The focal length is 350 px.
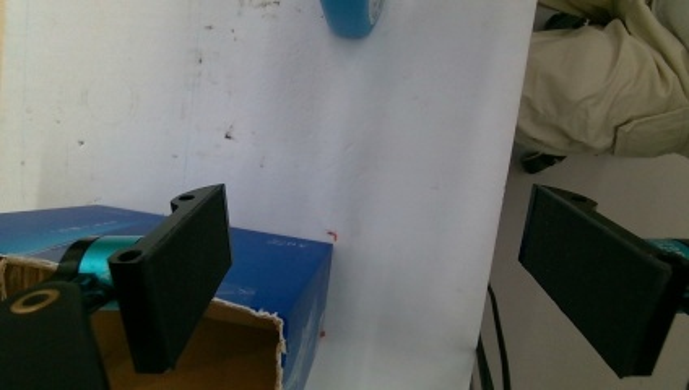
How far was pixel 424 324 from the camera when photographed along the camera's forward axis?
12.91 inches

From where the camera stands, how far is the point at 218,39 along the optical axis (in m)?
0.329

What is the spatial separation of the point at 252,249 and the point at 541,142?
0.395 m

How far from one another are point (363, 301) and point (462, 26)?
0.262 meters

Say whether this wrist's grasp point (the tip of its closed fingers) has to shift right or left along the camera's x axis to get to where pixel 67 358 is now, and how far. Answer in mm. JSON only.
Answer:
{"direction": "left", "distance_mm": 48}

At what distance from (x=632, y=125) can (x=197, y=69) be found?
47.8 centimetres

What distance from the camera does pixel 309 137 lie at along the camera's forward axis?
0.326 meters

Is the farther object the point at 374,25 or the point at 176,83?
the point at 176,83

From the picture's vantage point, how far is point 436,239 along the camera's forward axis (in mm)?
321

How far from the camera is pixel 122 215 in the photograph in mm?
322

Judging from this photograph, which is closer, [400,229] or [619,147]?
[400,229]

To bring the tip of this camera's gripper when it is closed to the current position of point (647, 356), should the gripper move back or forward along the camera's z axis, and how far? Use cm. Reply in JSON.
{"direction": "back", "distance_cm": 4.5}

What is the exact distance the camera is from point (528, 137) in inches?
18.05

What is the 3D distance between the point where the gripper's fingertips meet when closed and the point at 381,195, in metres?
0.211

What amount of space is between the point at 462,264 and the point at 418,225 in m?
0.053

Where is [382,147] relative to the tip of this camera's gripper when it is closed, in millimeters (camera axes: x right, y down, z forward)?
(25, -51, 206)

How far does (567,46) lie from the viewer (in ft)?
1.364

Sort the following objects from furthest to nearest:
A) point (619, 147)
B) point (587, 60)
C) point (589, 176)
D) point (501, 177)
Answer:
1. point (589, 176)
2. point (619, 147)
3. point (587, 60)
4. point (501, 177)

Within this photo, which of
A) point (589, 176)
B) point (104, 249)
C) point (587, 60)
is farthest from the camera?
point (589, 176)

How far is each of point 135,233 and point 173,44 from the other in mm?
186

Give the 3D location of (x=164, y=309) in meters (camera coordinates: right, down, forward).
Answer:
(-0.036, 0.023, 0.071)

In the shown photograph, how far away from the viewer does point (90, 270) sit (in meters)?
0.072

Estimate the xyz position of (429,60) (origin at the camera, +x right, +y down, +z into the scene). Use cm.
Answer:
(7.5, -11.8, 31.0)

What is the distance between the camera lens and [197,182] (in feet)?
1.122

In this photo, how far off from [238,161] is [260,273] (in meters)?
0.147

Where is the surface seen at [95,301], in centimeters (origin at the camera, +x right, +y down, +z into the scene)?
(-4.8, 2.1, 6.7)

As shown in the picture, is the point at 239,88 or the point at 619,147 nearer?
the point at 239,88
